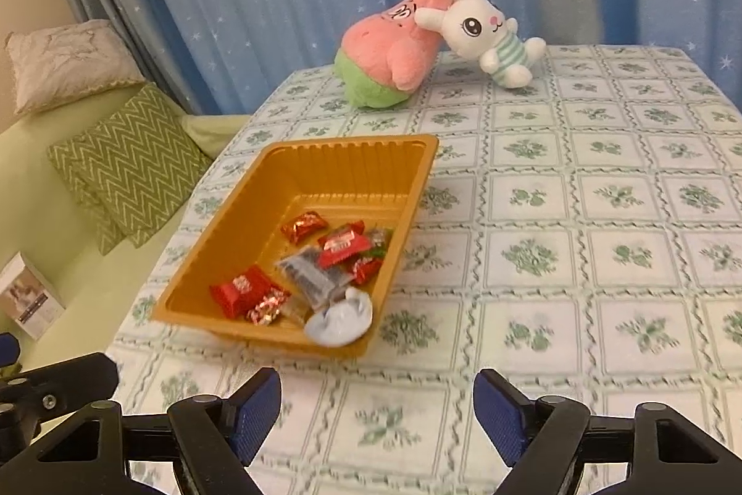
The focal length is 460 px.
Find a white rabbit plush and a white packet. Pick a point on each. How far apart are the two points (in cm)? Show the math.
White rabbit plush: at (487, 31), depth ≈ 58.9 cm
White packet: at (342, 322), depth ≈ 30.9 cm
Gap in the image plane ≈ 41.6 cm
Depth gap = 58.9 - 30.9 = 28.0 cm
Distance = sqrt(gap in the image plane^2 + depth gap^2) = sqrt(41.6^2 + 28.0^2) = 50.1 cm
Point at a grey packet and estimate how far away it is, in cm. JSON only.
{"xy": [311, 275], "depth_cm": 42.8}
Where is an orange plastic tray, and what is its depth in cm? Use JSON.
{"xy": [255, 186], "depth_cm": 51.1}
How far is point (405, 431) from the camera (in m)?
0.328
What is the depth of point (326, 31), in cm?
103.9
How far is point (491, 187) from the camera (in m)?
0.495
